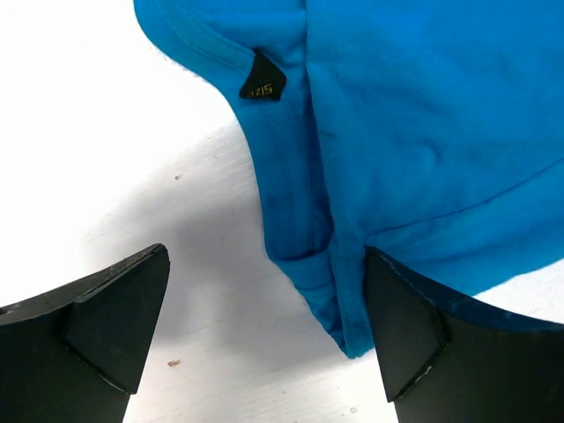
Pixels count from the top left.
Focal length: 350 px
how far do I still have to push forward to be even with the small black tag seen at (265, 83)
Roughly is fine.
0.04 metres
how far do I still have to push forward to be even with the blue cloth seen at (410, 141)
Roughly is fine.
0.03 metres
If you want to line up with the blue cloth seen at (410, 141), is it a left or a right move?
right
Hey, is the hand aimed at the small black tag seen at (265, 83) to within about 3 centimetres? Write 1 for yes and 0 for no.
0
